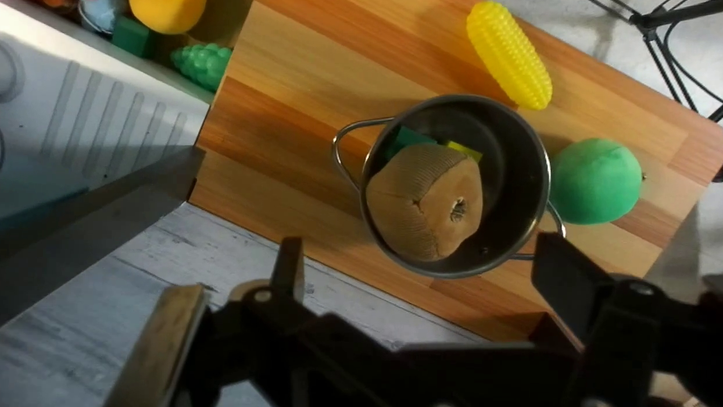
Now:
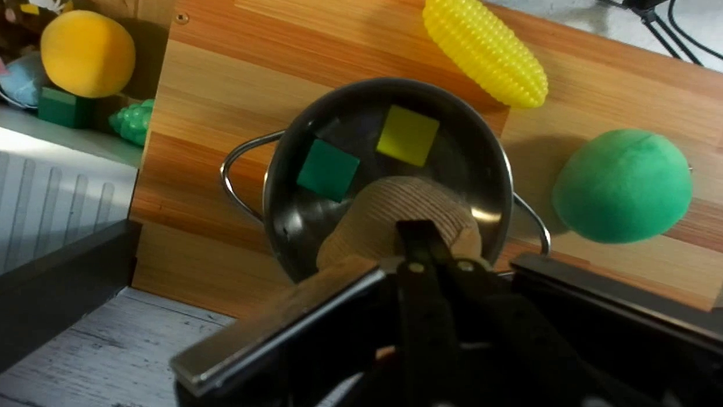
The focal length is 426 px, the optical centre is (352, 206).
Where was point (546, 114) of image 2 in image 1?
[545, 116]
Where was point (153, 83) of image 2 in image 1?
[215, 29]
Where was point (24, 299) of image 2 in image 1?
[141, 195]
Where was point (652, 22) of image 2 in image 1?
[651, 41]
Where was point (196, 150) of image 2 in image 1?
[259, 98]
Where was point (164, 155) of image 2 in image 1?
[232, 97]
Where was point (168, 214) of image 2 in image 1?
[228, 146]
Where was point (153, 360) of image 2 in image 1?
[217, 258]
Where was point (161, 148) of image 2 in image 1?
[232, 91]
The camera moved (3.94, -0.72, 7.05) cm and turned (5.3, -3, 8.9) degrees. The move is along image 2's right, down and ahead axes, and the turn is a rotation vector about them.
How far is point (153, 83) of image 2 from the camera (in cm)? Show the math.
Same point in image 1: (215, 29)
Lens distortion: small
Corrected for the turn = (215, 29) rotated by (-5.3, 3, -8.9) degrees = (222, 96)
Disparity in x = 222 − 153 = 69 px
Pixels from centre = 222 − 352 = -130 px
Depth = (focal length × move right − pixels from centre × move ahead) ÷ disparity = (426 × 3.94 − (-130) × 7.05) ÷ 69 = (1678.44 − (-916.5)) ÷ 69 = 2594.94 ÷ 69 = 37.6 cm
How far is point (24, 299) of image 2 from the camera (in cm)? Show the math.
Same point in image 1: (141, 195)
Lens distortion: small
Corrected for the turn = (141, 195) rotated by (-5.3, 3, -8.9) degrees = (171, 265)
Disparity in x = 171 − 24 = 147 px
Pixels from centre = 171 − 352 = -181 px
Depth = (focal length × move right − pixels from centre × move ahead) ÷ disparity = (426 × 3.94 − (-181) × 7.05) ÷ 147 = (1678.44 − (-1276.05)) ÷ 147 = 2954.49 ÷ 147 = 20.1 cm
